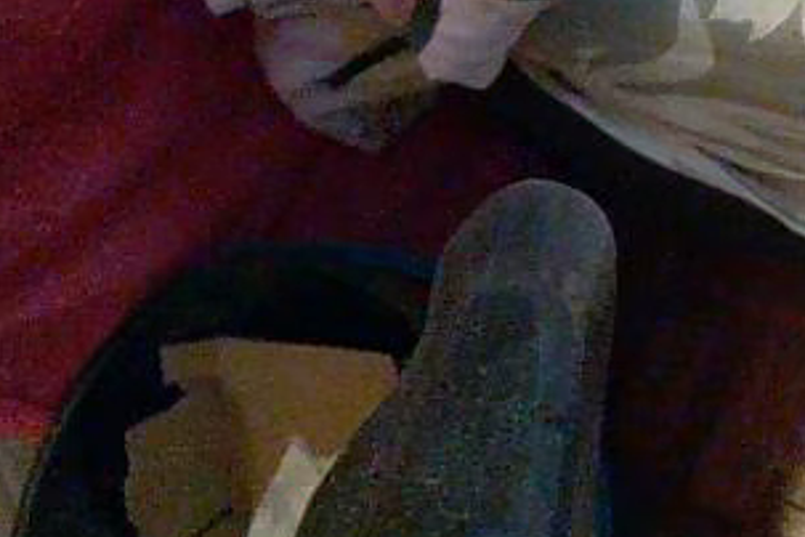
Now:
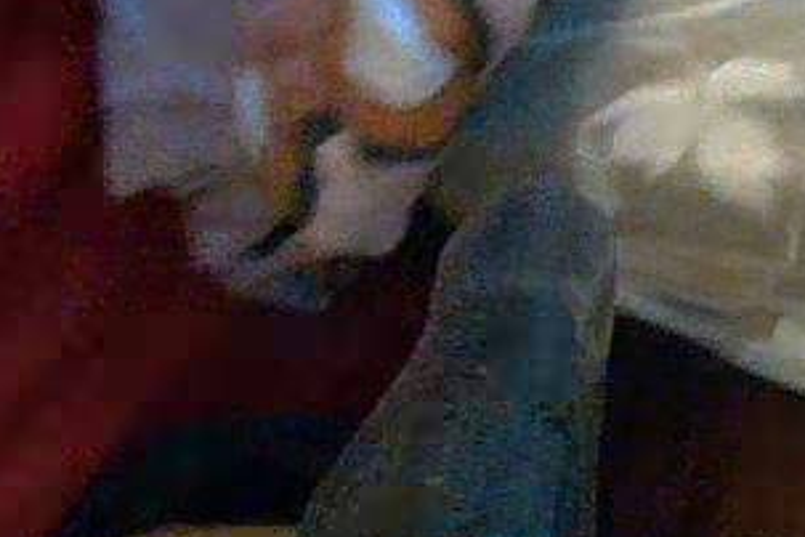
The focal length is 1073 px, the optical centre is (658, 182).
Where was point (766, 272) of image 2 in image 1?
out of view
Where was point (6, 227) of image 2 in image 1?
[105, 29]
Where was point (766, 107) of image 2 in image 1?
out of view
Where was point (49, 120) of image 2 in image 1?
out of view
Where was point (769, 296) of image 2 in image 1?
out of view
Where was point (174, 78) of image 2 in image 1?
out of view
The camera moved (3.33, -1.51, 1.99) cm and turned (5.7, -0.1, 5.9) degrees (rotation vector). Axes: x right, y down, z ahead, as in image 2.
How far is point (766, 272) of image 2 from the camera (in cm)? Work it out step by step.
Match in image 1: out of view, so can't triangulate
Depth ~ 40.2 cm
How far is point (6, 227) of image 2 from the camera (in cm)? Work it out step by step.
Match in image 1: (105, 29)
Lens distortion: small
Corrected for the turn = (105, 29) rotated by (-5.7, 0.1, -5.9) degrees = (104, 194)
Disparity in x = 104 - 6 = 98 px
Pixels from centre = 104 - 658 = -554 px
Depth = (focal length * move right - pixels from centre * move ahead) / disparity = (1073 * 3.33 - (-554) * 1.99) / 98 = (3573.09 - (-1102.46)) / 98 = 4675.55 / 98 = 47.7 cm
